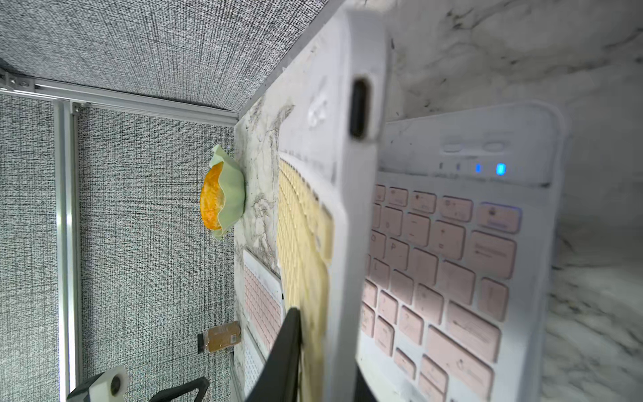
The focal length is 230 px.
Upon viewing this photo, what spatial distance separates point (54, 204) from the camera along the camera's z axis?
557 mm

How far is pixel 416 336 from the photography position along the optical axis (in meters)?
0.120

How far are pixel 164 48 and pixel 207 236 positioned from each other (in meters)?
0.506

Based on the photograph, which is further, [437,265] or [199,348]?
[199,348]

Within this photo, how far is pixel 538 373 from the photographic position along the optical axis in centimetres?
9.7

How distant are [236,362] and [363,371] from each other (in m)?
0.711

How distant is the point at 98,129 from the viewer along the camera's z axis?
0.598m

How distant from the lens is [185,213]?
2.316 feet

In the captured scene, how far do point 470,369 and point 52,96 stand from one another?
860 millimetres

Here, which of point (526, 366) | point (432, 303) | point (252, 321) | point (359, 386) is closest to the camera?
point (359, 386)

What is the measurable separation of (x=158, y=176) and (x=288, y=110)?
1.768 feet

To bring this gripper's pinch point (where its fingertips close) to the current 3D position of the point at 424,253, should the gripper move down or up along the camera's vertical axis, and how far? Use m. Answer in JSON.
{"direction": "up", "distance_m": 0.023}

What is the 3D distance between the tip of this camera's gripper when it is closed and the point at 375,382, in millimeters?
93

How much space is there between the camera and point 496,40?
0.368 ft

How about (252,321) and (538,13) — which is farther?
(252,321)

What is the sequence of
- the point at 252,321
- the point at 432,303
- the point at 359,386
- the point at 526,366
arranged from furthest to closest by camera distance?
the point at 252,321
the point at 432,303
the point at 526,366
the point at 359,386

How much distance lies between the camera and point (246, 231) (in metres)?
0.564

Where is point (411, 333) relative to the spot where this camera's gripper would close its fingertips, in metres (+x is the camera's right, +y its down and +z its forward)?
(0.053, 0.020, 0.028)

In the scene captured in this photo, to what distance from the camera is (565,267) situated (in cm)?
9.2

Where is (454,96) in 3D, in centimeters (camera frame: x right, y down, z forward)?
(8.2, -5.3, 12.9)

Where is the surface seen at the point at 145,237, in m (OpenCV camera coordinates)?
(-0.492, 0.114, 0.658)

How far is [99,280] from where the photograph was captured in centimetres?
61.0

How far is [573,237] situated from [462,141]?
54mm

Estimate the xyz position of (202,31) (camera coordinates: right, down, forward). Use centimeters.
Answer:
(-18.1, -24.9, 36.7)

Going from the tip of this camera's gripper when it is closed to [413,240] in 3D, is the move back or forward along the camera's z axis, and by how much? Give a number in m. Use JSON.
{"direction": "forward", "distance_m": 0.026}

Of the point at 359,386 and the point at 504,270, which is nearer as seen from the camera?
the point at 359,386

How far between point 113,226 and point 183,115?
0.351 m
